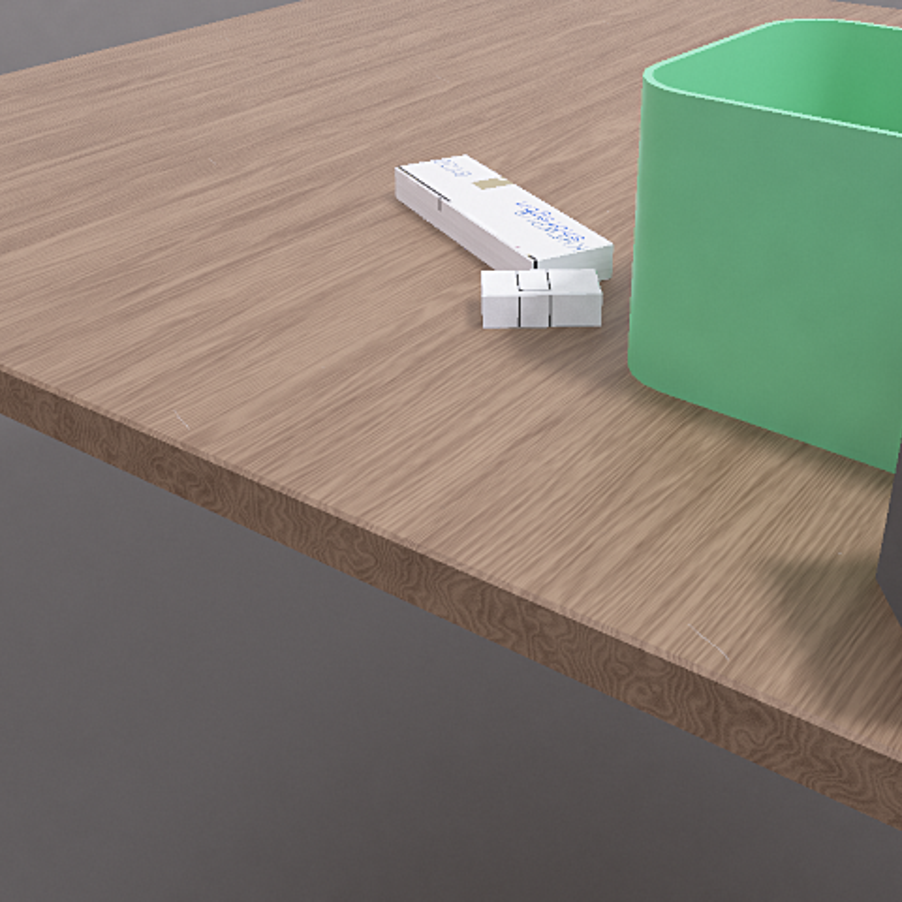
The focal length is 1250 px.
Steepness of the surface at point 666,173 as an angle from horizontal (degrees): 90
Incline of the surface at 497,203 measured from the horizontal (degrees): 0
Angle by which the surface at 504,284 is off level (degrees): 1
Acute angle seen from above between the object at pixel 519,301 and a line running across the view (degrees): 0
